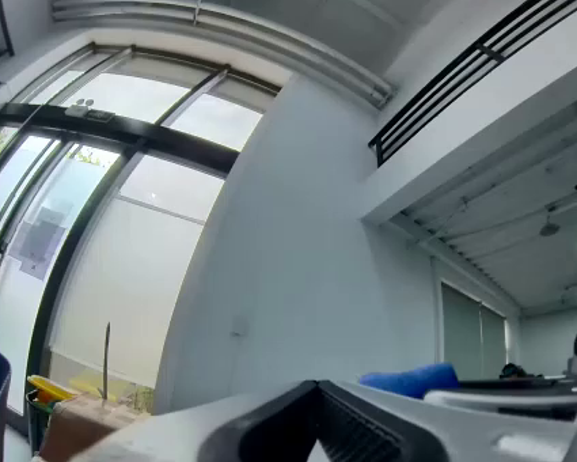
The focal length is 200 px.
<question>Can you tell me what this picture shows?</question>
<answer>It's a tilted, upward-looking view of a tall white-walled room with large windows, an upper level, and a dark gripper at the bottom edge.</answer>
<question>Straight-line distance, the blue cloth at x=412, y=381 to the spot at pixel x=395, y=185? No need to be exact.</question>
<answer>1.6 metres</answer>
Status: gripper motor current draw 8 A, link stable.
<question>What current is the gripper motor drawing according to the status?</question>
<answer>The gripper motor is drawing 8 A.</answer>
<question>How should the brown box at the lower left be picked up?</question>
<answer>Grip its sides, keeping it upright.</answer>
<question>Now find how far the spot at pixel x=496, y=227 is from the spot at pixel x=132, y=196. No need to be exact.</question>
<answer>3.3 metres</answer>
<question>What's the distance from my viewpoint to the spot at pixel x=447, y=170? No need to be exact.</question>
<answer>1.1 metres</answer>
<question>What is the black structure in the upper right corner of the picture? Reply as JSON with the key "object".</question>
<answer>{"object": "railing"}</answer>
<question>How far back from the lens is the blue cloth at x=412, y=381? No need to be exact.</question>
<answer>0.1 metres</answer>
